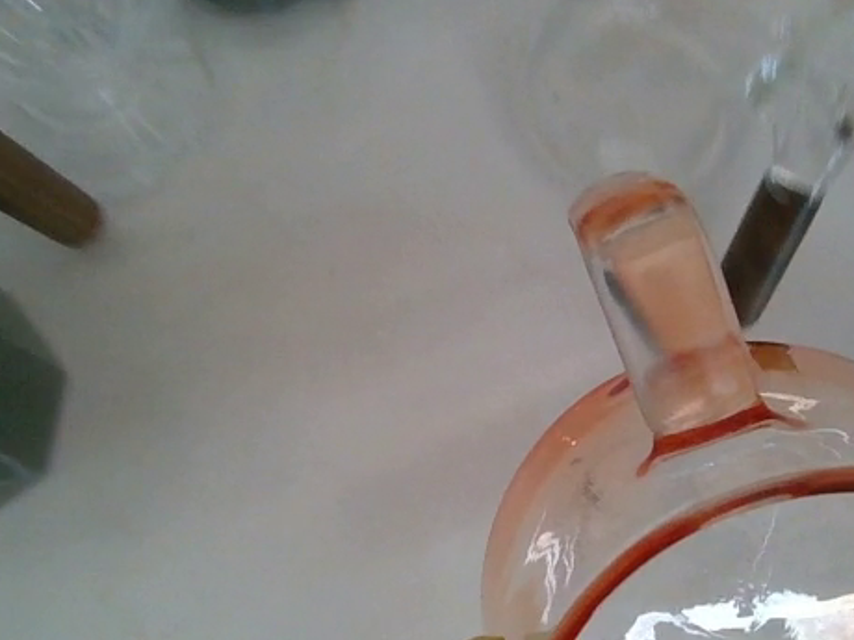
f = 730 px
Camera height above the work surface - 11.1 inches
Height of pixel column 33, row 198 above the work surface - 2.1 inches
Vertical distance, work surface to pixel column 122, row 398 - 0.0 inches
